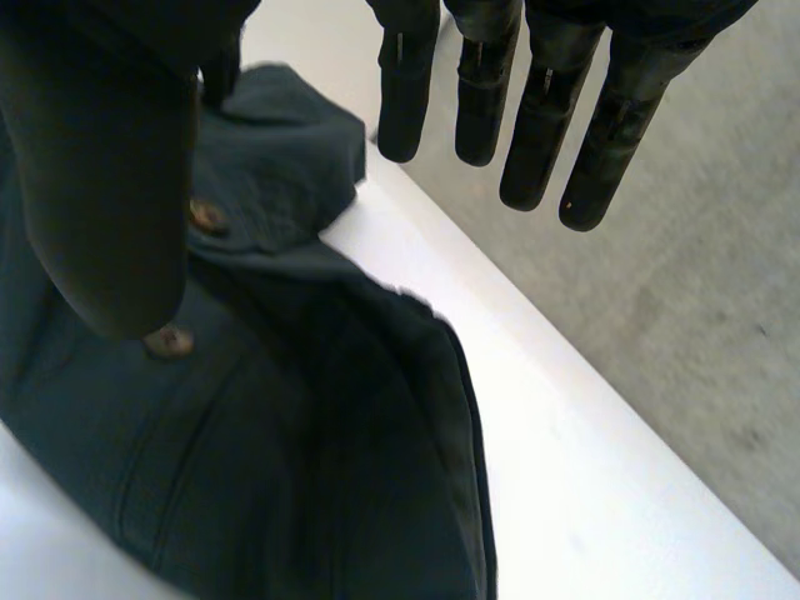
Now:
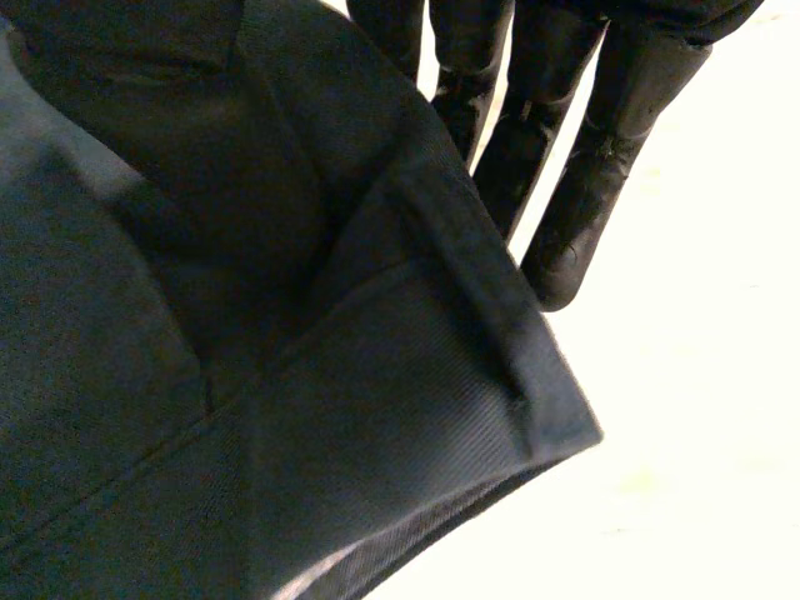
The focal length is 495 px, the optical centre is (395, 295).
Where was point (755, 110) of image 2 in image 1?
out of view
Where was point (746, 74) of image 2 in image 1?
out of view
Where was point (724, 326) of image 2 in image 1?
out of view
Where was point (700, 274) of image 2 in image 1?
out of view
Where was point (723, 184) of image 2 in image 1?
out of view
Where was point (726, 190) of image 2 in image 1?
out of view
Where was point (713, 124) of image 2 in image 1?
out of view
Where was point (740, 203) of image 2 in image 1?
out of view
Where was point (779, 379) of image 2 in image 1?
out of view
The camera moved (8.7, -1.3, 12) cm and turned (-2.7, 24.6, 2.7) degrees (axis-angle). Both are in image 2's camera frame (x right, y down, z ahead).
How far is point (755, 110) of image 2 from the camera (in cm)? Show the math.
In image 1: out of view, so can't triangulate
Depth by eye ≈ 46.1 cm
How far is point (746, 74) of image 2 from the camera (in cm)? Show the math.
In image 1: out of view, so can't triangulate
Depth by eye ≈ 46.4 cm
